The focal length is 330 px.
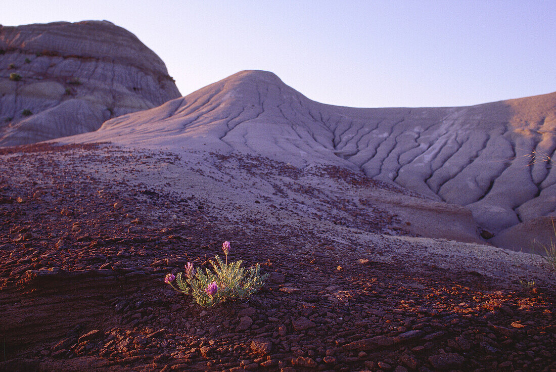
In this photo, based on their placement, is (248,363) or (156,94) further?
(156,94)

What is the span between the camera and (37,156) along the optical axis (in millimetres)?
9234

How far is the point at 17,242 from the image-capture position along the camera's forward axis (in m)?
3.72

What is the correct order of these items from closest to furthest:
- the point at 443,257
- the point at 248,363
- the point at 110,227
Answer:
the point at 248,363, the point at 110,227, the point at 443,257

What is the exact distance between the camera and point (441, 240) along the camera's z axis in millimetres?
7082

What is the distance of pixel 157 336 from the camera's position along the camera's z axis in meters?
2.50

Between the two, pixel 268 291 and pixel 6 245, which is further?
pixel 6 245

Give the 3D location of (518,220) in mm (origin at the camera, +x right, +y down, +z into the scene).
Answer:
(9924, 1406, 13398)

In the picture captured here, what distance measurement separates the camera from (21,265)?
3.20m

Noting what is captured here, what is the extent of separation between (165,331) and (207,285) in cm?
46

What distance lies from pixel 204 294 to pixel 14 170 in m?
6.85

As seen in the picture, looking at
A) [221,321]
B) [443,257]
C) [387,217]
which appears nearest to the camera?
[221,321]

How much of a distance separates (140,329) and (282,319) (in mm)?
1135

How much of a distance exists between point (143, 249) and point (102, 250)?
1.37 feet

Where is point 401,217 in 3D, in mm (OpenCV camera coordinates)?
(3927, 1008, 10375)

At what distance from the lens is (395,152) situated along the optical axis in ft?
65.8

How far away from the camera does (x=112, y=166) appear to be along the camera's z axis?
8109 millimetres

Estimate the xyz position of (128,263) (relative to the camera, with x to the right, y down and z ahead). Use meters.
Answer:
(-1.55, 0.80, 3.37)

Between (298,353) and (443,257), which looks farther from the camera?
(443,257)

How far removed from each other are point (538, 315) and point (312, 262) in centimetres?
224

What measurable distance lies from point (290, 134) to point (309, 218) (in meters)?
13.0

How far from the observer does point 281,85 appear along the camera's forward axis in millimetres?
28781

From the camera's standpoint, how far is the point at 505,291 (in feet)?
12.0
